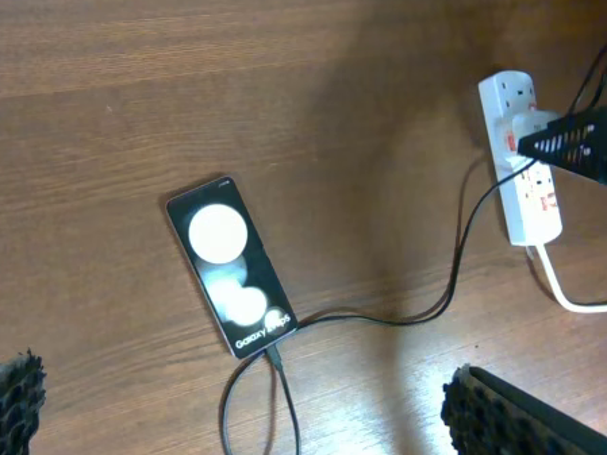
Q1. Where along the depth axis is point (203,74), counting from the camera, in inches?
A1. about 16.7 in

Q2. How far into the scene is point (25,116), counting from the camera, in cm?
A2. about 35.8 cm

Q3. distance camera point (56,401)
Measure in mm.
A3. about 352 mm

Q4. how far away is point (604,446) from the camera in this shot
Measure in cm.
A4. about 6.8 cm

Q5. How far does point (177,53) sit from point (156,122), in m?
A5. about 0.073 m

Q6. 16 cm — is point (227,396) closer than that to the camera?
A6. no

